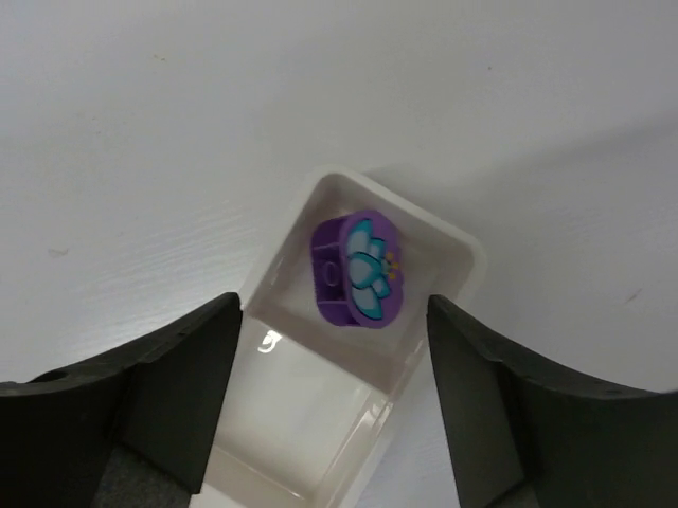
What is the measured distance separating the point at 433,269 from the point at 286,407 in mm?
126

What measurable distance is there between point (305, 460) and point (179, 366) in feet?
0.617

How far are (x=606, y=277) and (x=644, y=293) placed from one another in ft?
0.085

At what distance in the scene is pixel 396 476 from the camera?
0.834 feet

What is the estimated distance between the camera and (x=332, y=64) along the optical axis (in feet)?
0.887

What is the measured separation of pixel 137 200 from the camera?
265 millimetres

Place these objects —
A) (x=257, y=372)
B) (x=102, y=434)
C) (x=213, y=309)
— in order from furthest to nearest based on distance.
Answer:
(x=257, y=372)
(x=213, y=309)
(x=102, y=434)

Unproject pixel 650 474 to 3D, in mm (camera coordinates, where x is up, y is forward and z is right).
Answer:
(-24, 44, 33)

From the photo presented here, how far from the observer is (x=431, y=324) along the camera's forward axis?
0.143 meters

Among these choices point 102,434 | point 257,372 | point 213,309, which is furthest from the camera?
point 257,372

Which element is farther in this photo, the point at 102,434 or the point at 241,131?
the point at 241,131

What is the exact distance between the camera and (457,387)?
0.110 m

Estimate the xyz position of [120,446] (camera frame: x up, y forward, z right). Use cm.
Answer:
(-3.5, 7.4, -4.1)

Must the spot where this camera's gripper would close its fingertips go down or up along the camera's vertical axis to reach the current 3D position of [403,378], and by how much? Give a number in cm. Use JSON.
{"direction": "down", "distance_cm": 6.0}

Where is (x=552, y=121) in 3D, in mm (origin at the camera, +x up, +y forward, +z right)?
(84, 267, 132)

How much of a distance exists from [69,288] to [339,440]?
0.196 meters

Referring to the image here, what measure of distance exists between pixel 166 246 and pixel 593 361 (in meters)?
0.279

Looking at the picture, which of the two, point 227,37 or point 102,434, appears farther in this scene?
point 227,37

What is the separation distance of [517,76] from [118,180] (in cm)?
26.8

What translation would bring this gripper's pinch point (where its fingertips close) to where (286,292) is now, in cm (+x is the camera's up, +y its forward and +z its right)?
(-0.7, 11.2, -3.3)

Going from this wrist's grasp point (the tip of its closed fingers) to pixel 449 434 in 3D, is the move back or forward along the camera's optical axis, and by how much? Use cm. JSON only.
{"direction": "back", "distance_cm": 3.1}

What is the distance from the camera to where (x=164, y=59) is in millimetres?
271

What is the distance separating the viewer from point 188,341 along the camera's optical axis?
10.3cm

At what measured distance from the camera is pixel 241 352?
25.9cm

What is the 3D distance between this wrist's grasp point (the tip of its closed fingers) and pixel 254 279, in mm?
122

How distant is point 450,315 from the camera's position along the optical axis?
0.119m
